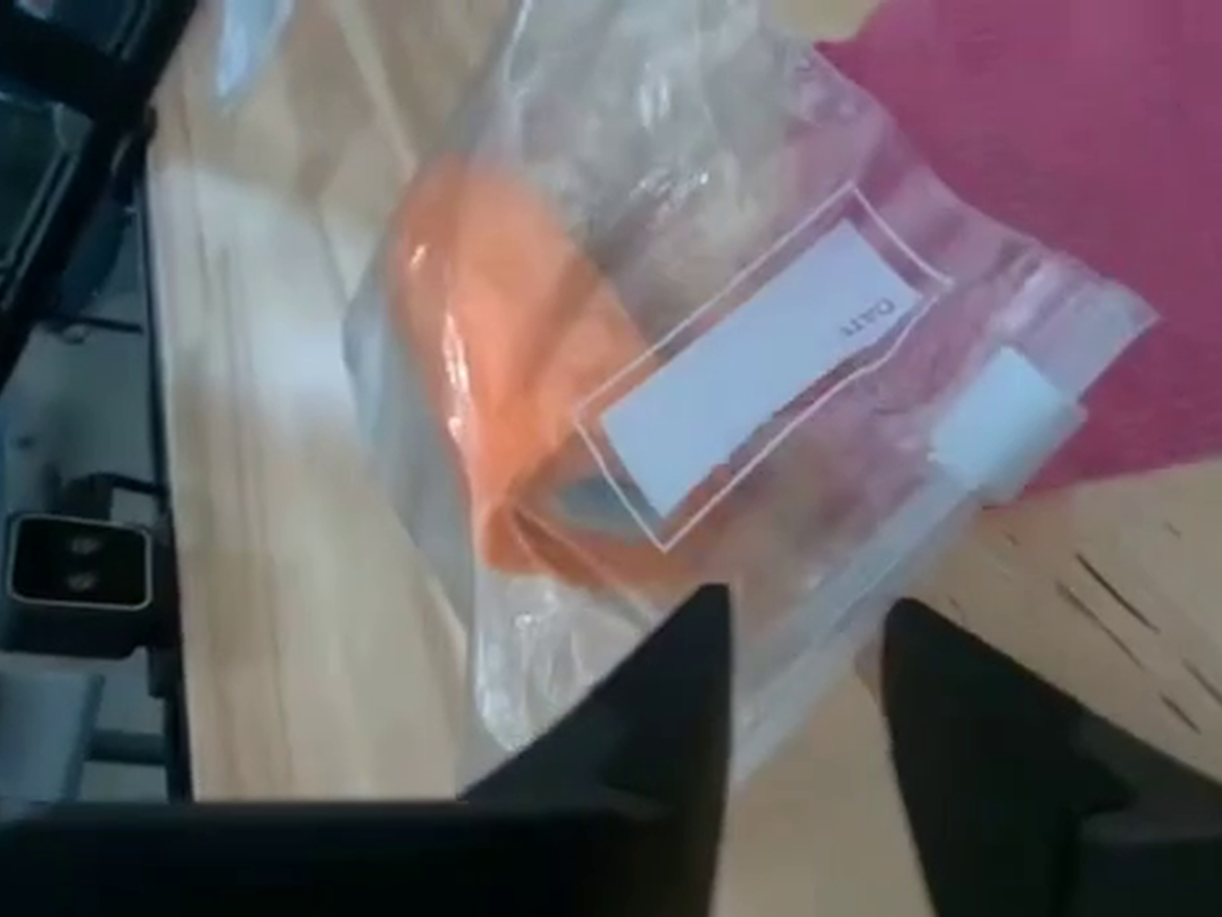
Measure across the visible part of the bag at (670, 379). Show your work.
Physical size ≈ 14.5 cm
Opposite edges: (470, 637), (880, 109)
Size in pixels = √((880 - 470)² + (637 - 109)²) = 668 px
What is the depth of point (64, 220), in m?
0.599
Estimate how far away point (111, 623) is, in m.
0.307
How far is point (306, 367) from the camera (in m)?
0.303
